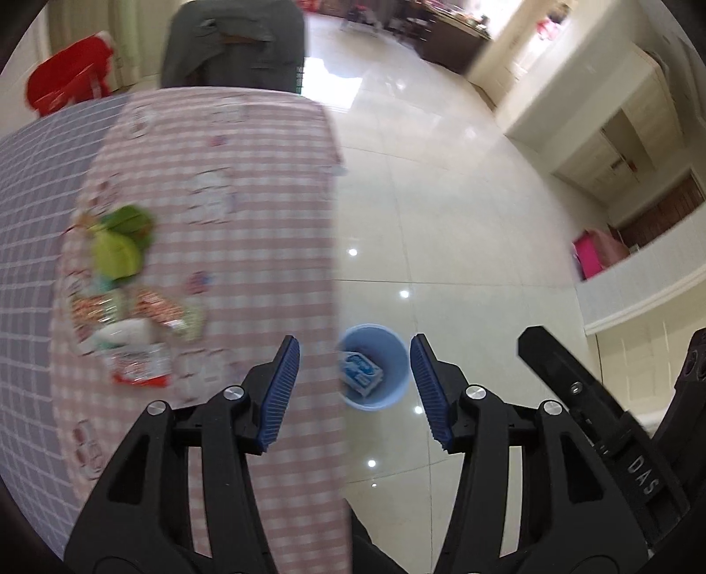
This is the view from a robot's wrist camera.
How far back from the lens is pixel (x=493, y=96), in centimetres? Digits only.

265.8

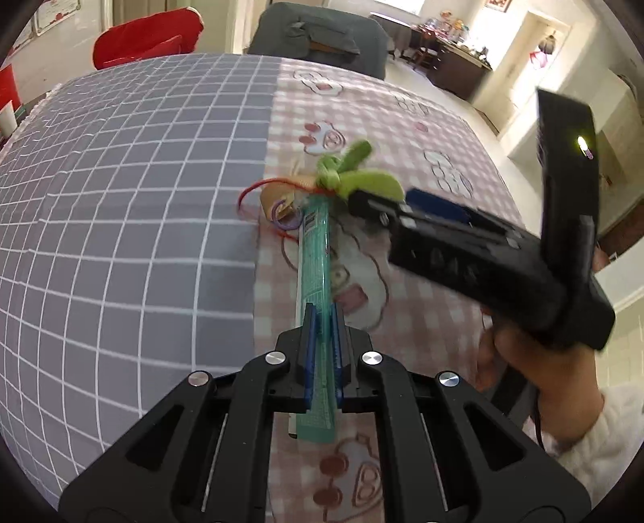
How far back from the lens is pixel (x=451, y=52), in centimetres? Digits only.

226.5

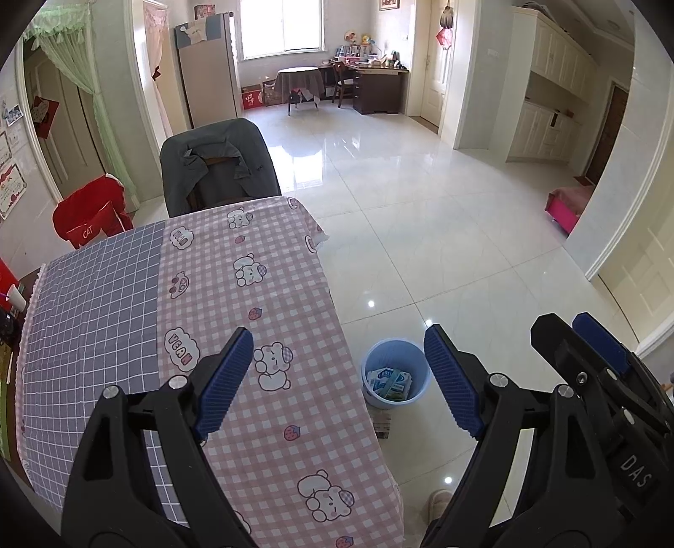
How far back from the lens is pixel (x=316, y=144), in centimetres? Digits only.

260.1

